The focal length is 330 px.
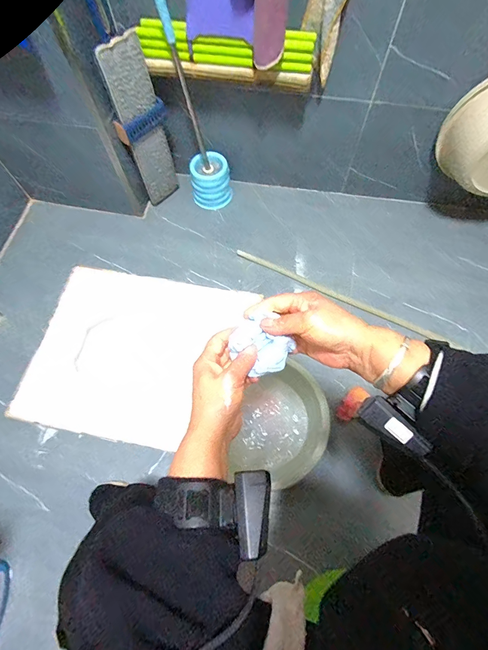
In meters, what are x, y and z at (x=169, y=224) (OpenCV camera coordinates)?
(-0.231, -0.309, 1.003)

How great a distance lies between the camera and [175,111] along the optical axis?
0.875m

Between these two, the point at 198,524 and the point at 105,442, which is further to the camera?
the point at 105,442

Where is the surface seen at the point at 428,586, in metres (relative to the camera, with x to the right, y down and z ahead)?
(0.156, 0.221, 0.274)

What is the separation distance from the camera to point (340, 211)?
3.212 feet

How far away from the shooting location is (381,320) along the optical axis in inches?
33.53

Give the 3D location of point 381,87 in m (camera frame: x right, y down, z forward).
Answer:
(0.308, -0.532, 0.729)

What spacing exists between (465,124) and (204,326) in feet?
2.531

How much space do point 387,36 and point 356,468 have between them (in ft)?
2.954

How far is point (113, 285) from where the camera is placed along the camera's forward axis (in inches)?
36.67

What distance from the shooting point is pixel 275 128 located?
91.2 centimetres

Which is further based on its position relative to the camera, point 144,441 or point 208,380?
point 144,441

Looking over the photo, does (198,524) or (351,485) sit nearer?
(198,524)

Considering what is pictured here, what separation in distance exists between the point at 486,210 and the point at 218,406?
104.8 centimetres

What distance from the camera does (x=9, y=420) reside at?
0.782m

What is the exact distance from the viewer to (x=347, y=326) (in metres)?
0.338

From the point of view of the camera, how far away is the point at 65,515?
0.703m

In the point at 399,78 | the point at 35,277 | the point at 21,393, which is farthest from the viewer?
the point at 35,277

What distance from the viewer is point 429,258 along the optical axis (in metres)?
0.937

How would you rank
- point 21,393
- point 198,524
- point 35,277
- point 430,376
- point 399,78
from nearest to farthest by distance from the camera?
point 198,524
point 430,376
point 399,78
point 21,393
point 35,277

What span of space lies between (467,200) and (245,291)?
71.4 centimetres

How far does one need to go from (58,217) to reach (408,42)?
3.290ft

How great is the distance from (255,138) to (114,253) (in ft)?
1.760
